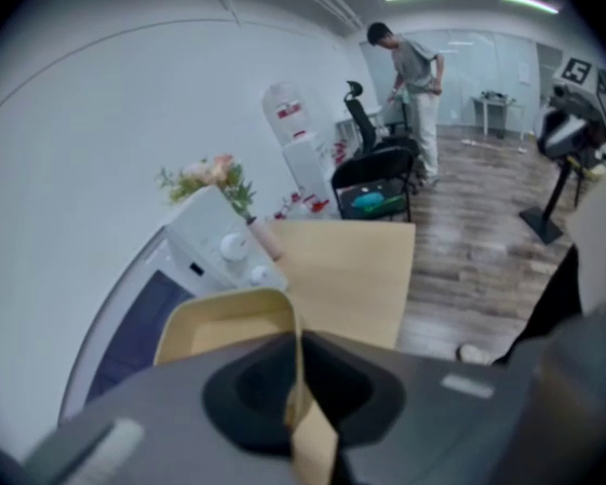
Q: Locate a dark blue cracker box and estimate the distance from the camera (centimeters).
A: No dark blue cracker box in this image.
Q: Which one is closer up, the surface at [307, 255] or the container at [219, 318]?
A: The container at [219, 318].
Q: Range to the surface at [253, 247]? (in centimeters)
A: Approx. 25.4 centimetres.
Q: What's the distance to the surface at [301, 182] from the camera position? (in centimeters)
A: Approx. 144.3 centimetres.
